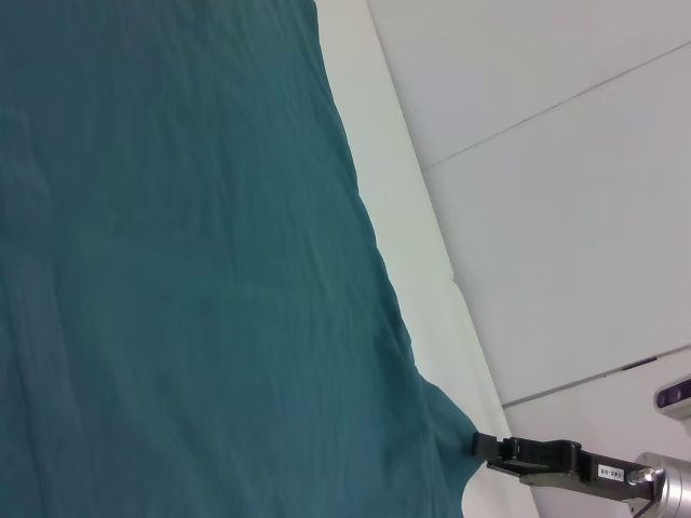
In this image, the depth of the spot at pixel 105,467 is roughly twenty-four centimetres.
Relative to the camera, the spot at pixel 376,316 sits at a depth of fifty-four centimetres.
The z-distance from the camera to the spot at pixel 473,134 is ninety-eight centimetres.
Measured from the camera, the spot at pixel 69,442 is twenty-three centimetres away.
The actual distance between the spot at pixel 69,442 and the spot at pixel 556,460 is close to forty-two centimetres.
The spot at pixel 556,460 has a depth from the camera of fifty-four centimetres.
